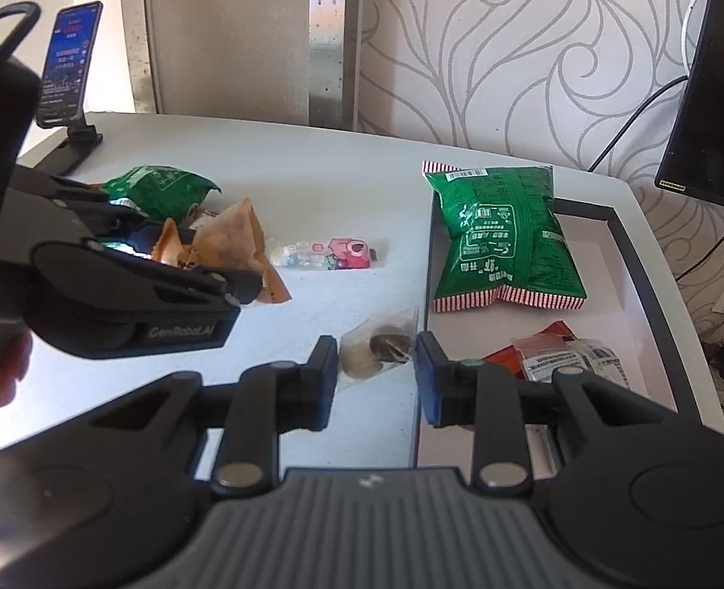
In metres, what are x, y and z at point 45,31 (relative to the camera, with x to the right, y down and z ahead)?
(-0.594, -0.455, 0.566)

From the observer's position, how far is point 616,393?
7.6cm

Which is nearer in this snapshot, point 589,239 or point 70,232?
point 70,232

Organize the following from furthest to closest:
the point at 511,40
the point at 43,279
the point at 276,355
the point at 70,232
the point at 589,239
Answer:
1. the point at 511,40
2. the point at 589,239
3. the point at 276,355
4. the point at 70,232
5. the point at 43,279

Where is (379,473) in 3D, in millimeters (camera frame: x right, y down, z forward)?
(2, 26, 61)

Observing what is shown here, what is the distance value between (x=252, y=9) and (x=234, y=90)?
0.131 m

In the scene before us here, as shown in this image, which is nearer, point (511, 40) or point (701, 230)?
point (511, 40)

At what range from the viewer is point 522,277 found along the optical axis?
0.304 meters

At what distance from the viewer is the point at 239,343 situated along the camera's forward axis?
0.293 metres

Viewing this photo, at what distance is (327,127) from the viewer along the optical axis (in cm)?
60.1

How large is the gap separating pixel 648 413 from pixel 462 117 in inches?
24.05

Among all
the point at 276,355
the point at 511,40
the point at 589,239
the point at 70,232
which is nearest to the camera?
the point at 70,232

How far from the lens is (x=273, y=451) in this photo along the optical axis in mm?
66

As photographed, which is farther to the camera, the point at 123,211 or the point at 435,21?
the point at 435,21

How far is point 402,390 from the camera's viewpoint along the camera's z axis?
0.896 feet

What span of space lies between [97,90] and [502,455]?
893mm

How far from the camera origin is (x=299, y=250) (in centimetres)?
34.8

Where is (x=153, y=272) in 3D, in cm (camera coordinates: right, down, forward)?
(-7.9, -0.7, 15.7)

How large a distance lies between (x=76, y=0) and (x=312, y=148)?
2.071 ft

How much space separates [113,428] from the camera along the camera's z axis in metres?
0.070

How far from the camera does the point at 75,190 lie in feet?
0.613

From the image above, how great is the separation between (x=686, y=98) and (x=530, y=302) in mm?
381

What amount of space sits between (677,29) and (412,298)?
530mm
